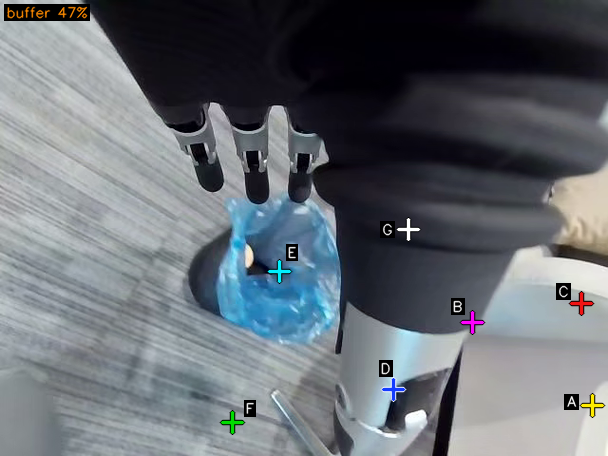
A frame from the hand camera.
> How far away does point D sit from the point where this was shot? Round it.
The camera's distance to point D comes out to 8 cm.
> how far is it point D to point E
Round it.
The straight-line distance between point D and point E is 54 cm.
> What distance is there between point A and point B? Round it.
As the crow flies, point A to point B is 114 cm.
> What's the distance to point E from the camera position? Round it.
Point E has a depth from the camera of 62 cm.
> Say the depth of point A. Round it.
From where the picture was taken, point A is about 80 cm away.
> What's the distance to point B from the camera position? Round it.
In this image, the depth of point B is roughly 7 cm.
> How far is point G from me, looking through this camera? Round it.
The camera is separated from point G by 6 cm.
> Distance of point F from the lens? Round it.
Relative to the camera, point F sits at a depth of 62 cm.
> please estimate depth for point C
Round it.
Point C sits 53 cm from the camera.
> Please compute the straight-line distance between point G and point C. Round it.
The distance separating point G and point C is roughly 69 cm.
